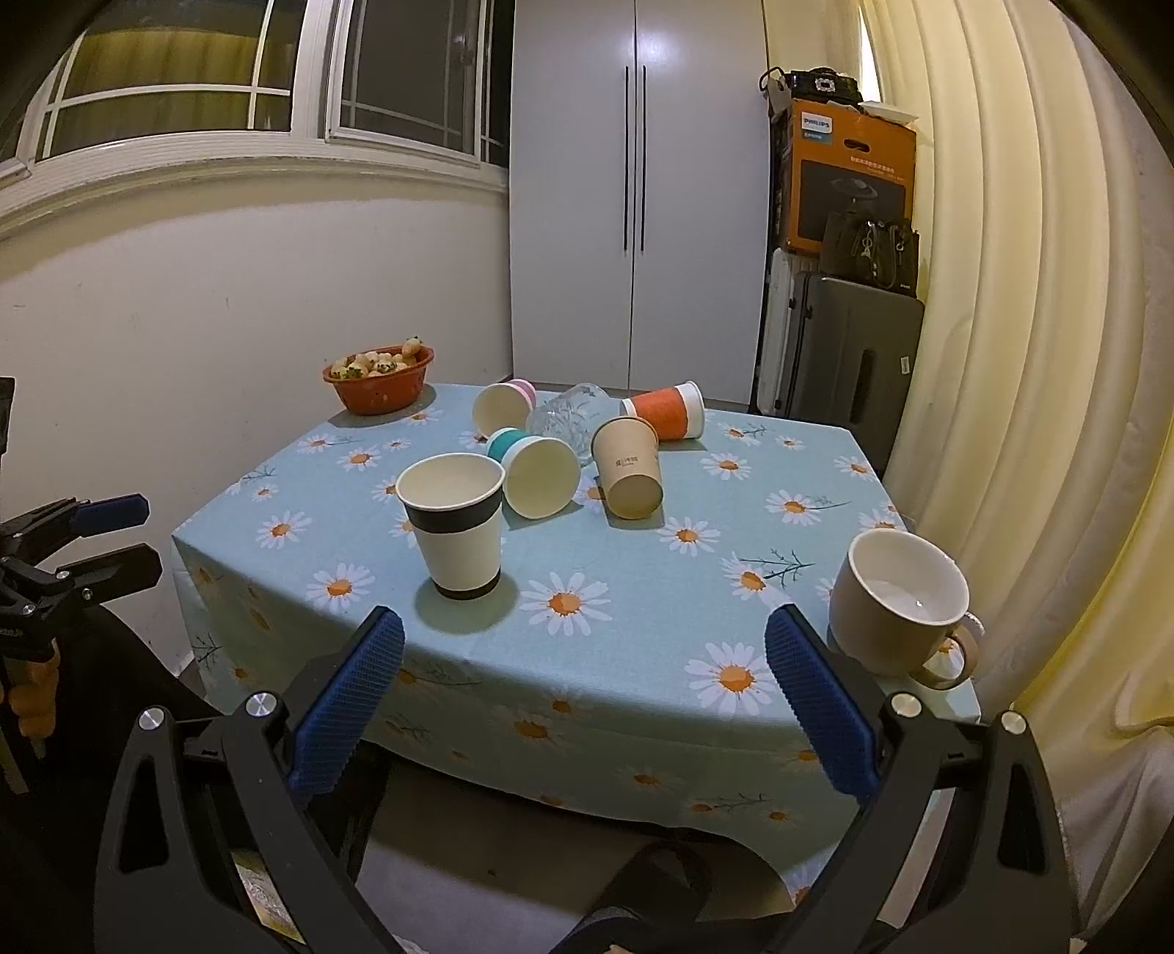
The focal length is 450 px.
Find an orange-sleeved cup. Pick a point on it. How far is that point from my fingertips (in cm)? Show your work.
Where the fingertips would meet: at (585, 612), depth ≈ 12.9 cm
Orange-sleeved cup: at (668, 412), depth ≈ 51.8 cm
Ahead = object depth - fingertip depth = 51.8 - 12.9 = 38.9 cm
Right of the fingertips ≈ 10.1 cm
Down from the fingertips ≈ -12.5 cm
Distance = sqrt(ahead^2 + right^2 + down^2) = sqrt(38.9^2 + 10.1^2 + (-12.5)^2) = 42.1 cm
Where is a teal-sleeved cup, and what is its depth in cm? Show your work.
Position in the image: (534, 474)
Edge pixels: (519, 516), (540, 436)
Span in the image = sqrt((540 - 519)^2 + (516 - 436)^2) = 83 px
Actual span ≈ 7.4 cm
Depth = focal length * actual span / span in the image = 450 * 7.4 / 83 = 40.1 cm
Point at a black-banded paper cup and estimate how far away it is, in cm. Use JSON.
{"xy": [457, 523], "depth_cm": 28.0}
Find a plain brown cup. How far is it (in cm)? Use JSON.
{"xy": [628, 464], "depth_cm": 39.5}
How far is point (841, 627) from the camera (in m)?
0.255
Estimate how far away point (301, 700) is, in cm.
6.8
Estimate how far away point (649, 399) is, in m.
0.526
